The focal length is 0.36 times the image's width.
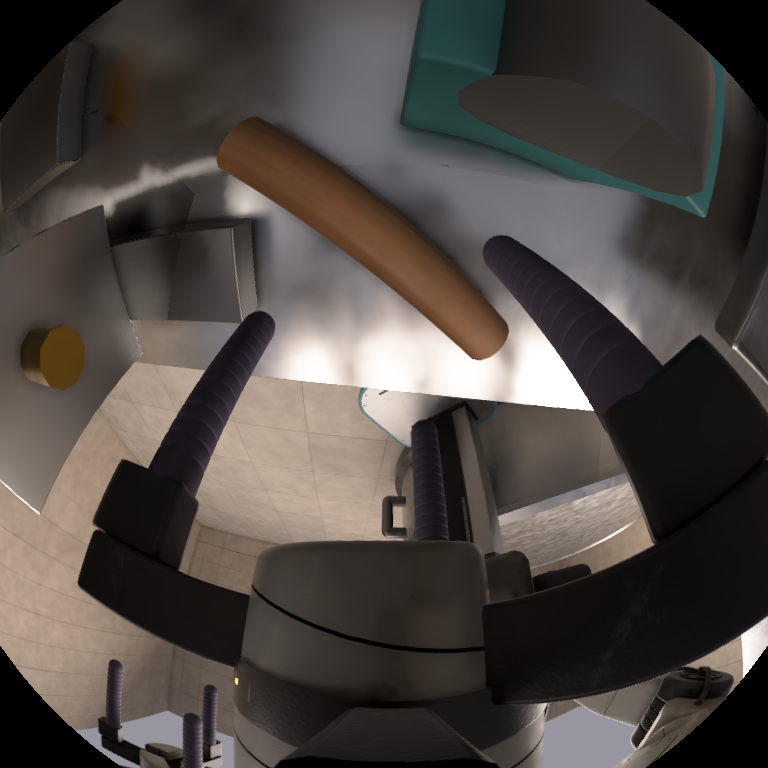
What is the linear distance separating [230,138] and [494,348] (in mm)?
203

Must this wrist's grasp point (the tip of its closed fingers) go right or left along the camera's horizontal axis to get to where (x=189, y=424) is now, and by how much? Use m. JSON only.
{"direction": "left", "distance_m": 0.063}

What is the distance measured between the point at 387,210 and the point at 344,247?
1.23 inches

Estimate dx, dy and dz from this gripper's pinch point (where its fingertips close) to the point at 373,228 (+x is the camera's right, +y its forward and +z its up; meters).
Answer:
(-0.010, -0.011, 0.058)

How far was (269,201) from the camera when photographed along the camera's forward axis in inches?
5.67

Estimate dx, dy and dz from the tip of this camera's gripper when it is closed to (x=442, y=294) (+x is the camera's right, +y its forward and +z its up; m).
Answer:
(0.029, 0.013, 0.029)

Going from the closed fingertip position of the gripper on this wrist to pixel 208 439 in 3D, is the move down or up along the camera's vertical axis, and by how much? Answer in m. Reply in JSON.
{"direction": "down", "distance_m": 0.039}

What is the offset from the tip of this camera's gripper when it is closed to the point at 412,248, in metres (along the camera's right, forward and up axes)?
(0.011, -0.002, 0.051)

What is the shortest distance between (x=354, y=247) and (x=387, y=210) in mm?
27

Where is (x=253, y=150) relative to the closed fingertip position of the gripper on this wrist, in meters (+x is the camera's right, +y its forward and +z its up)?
(-0.070, -0.044, 0.095)

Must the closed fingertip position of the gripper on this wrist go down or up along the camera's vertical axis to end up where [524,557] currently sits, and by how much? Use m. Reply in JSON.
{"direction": "down", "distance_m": 0.059}

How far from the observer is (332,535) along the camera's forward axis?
122.65 inches

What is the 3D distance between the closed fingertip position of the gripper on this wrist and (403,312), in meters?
0.070

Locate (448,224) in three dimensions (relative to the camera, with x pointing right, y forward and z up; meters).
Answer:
(0.041, 0.156, 0.102)

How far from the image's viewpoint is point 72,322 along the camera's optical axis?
0.333 ft

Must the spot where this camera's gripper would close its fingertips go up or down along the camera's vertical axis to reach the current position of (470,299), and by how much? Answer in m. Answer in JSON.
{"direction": "up", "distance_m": 0.029}

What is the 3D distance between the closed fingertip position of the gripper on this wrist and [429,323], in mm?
78

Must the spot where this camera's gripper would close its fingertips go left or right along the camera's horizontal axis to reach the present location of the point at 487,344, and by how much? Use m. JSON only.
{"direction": "right", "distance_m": 0.064}

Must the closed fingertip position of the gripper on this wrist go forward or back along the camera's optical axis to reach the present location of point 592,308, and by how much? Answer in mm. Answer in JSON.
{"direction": "back", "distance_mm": 93}

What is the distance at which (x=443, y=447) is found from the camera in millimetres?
1031
